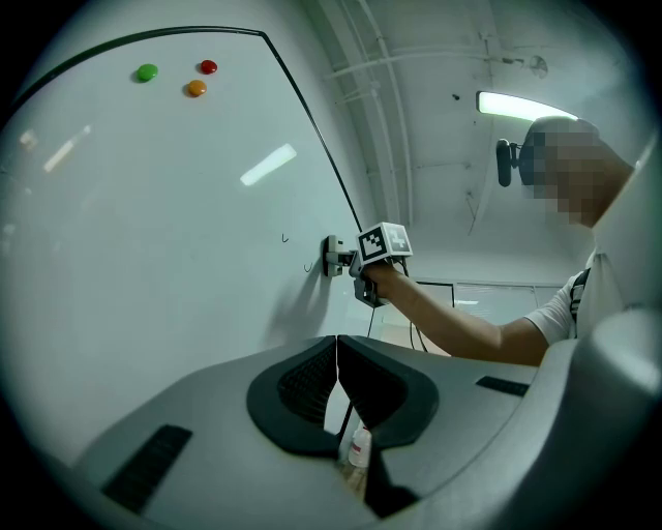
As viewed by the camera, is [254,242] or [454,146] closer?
[254,242]

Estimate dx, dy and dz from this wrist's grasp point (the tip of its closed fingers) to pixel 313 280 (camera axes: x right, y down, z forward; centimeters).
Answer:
(-5.4, -0.9, 27.2)

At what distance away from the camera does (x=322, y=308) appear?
41.7cm

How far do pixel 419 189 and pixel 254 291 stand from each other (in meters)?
2.695

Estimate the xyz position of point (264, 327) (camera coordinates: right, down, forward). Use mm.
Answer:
(-121, 117, 252)

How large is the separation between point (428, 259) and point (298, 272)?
96.70 inches

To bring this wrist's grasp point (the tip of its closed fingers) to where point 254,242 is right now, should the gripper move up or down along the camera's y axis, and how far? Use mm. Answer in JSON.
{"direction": "up", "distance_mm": 85}

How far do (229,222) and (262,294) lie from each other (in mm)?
129

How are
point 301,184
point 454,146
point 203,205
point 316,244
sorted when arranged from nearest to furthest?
point 203,205 < point 301,184 < point 316,244 < point 454,146

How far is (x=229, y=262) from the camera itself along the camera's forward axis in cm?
20.1

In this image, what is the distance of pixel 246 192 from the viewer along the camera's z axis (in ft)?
0.721

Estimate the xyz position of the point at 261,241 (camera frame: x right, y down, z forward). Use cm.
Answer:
(-12.1, -3.4, 25.0)

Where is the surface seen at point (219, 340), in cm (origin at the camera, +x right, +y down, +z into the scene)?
(-16.1, 11.2, 18.1)

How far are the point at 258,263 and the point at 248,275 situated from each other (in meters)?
0.027

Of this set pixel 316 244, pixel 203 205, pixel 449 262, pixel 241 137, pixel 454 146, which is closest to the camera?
pixel 203 205

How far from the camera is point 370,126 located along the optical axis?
1.447m

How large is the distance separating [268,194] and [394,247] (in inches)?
9.60

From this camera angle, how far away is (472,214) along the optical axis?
190.7 centimetres

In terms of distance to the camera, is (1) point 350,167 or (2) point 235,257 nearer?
(2) point 235,257

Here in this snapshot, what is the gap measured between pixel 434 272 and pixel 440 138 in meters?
1.849

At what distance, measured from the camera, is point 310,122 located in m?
0.348

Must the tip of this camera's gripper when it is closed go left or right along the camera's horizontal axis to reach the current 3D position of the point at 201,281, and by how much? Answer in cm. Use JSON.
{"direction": "left", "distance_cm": 17.7}

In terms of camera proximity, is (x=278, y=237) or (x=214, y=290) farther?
(x=278, y=237)

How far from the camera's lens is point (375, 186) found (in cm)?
228.6

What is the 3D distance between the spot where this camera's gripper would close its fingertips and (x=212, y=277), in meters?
0.186

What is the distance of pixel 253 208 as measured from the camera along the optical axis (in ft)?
0.769

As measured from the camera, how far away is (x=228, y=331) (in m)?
0.194
